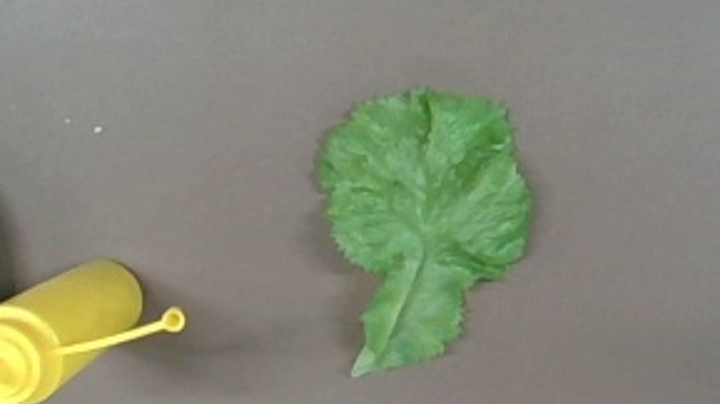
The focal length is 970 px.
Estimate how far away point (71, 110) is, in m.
0.55
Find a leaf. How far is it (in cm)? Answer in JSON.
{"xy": [432, 205], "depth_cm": 53.8}
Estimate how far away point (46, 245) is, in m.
0.57
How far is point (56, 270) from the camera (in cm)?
57.1
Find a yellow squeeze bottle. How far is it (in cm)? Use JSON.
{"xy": [38, 337], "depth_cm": 43.3}
